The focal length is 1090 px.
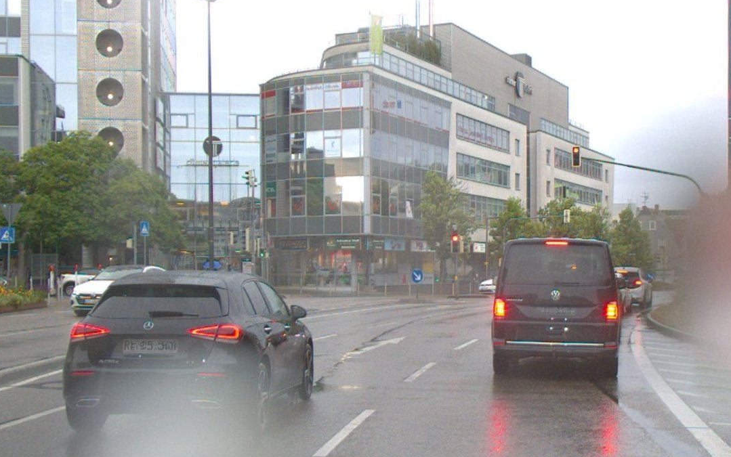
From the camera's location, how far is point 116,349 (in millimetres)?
9373

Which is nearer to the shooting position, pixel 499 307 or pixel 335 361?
pixel 499 307

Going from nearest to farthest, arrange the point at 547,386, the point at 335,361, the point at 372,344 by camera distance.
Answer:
the point at 547,386
the point at 335,361
the point at 372,344

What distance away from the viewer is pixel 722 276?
75.3 ft

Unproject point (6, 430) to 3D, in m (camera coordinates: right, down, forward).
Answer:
(-2.95, 1.59, 9.18)

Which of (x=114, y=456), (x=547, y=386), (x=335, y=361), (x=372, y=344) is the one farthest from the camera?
(x=372, y=344)

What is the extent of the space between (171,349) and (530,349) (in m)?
7.24

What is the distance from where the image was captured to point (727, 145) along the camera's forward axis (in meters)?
35.2

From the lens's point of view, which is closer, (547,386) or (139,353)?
(139,353)

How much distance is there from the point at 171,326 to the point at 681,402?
6318mm

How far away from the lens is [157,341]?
9.29 m

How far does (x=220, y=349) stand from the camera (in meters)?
9.34

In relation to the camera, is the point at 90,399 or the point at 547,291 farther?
the point at 547,291

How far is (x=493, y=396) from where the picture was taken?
12.9 m

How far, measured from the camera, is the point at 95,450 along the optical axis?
9.20m

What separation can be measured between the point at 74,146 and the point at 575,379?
220 ft

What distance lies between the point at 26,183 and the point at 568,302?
70.0 m

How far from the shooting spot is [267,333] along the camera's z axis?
9.28 m

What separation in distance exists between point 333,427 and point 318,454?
1.66 metres

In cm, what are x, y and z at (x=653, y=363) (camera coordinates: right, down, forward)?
(475, 212, 1772)

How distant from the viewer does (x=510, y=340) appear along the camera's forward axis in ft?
50.2

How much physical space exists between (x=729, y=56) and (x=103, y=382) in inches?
1192

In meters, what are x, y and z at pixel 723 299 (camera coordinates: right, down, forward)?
(7.73, 1.46, 23.16)
